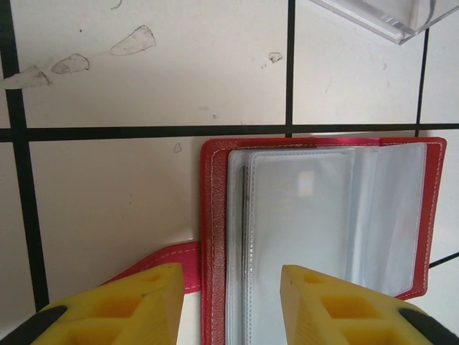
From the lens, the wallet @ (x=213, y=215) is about 11 centimeters away.
